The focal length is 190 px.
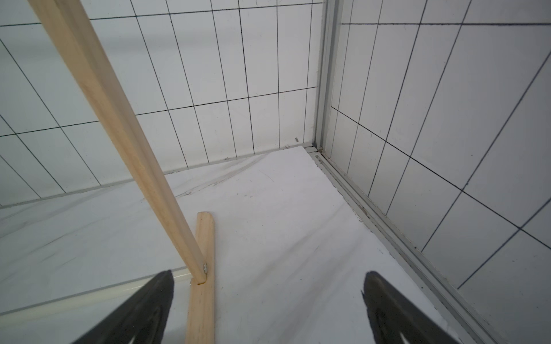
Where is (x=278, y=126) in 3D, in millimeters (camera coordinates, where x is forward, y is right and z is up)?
(501, 27, 111)

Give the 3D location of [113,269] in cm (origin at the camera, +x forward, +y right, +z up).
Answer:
(29.5, -23.7, -13.9)

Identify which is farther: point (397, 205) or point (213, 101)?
point (213, 101)

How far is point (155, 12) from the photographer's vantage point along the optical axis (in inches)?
13.43

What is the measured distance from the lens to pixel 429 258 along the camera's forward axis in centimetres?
29.3

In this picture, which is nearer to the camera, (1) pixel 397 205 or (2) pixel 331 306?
(2) pixel 331 306

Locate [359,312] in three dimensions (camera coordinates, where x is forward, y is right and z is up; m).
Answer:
(0.225, 0.107, -0.154)

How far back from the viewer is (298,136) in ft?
1.738

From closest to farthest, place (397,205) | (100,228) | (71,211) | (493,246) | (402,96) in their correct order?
1. (493,246)
2. (402,96)
3. (397,205)
4. (100,228)
5. (71,211)

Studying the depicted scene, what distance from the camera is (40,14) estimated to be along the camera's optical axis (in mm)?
101

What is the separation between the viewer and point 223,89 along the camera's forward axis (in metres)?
0.428

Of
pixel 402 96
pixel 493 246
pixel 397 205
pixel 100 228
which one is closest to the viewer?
pixel 493 246

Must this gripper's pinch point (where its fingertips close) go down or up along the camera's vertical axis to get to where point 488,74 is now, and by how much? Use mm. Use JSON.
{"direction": "up", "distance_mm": 140}

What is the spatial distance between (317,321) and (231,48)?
451mm

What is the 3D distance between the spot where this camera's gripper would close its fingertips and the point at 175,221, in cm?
13.5

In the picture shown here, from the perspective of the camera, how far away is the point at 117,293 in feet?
0.859

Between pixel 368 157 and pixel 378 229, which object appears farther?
pixel 368 157

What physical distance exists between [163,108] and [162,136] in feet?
0.202

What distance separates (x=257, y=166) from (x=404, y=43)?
1.096 feet

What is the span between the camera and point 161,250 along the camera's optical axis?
31.4cm

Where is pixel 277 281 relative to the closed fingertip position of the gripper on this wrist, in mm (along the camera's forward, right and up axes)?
(165, 12, -87)

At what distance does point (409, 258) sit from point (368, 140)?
0.649ft

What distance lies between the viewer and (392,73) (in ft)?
0.958

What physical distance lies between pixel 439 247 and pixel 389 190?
10.3 cm

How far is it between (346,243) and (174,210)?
248 millimetres

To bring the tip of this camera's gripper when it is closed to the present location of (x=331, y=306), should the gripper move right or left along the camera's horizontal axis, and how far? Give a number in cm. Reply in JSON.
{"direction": "right", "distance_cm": 7.6}

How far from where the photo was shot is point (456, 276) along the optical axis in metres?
0.259
